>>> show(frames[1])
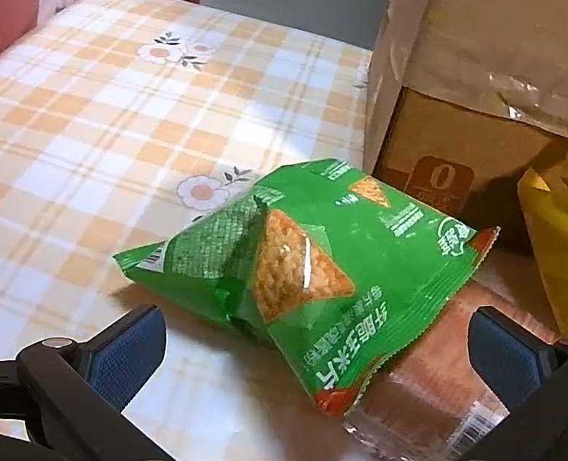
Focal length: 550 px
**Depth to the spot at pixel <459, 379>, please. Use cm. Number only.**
20.7

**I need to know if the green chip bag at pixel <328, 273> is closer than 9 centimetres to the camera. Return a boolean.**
False

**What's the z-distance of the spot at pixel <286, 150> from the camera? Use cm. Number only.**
37.0

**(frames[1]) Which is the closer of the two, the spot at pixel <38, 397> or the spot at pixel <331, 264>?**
spot at pixel <38, 397>

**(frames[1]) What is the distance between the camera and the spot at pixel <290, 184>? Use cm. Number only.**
23.2

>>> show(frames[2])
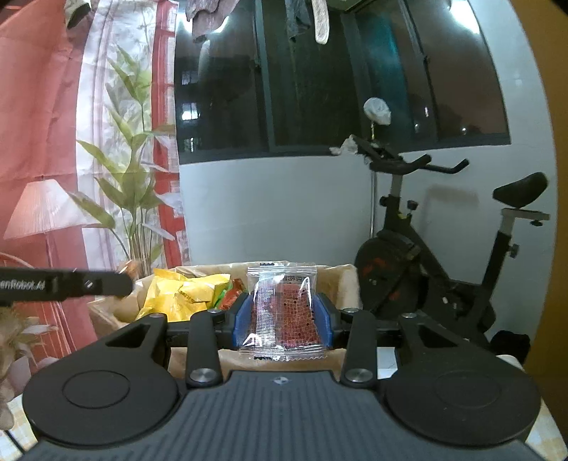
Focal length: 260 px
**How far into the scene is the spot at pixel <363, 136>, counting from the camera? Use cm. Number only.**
167.4

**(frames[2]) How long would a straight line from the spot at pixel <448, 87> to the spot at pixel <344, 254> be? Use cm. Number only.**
119.5

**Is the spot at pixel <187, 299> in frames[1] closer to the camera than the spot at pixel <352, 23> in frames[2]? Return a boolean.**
True

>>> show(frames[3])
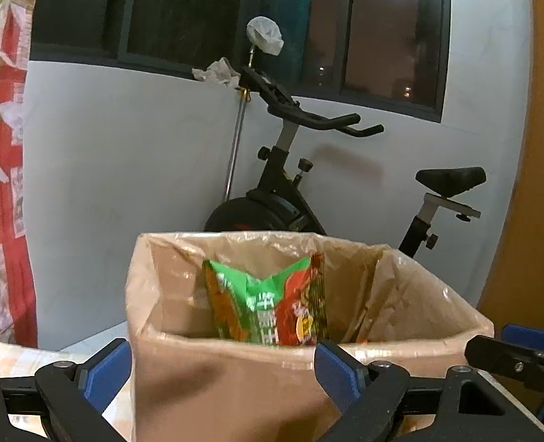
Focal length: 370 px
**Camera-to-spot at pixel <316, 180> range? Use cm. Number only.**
161.0

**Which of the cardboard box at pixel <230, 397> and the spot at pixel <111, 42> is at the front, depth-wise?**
cardboard box at pixel <230, 397>

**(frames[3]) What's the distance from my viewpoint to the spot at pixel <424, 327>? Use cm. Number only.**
34.9

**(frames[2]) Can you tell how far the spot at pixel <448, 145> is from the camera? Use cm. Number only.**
116.3

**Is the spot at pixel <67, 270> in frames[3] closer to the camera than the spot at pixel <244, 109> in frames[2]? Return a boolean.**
True

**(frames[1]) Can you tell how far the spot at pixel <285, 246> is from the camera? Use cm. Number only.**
21.0

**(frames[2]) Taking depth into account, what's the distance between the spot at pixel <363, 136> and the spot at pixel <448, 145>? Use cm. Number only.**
64.1

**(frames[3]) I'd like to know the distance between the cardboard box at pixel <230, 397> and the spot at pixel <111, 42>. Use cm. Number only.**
136.5

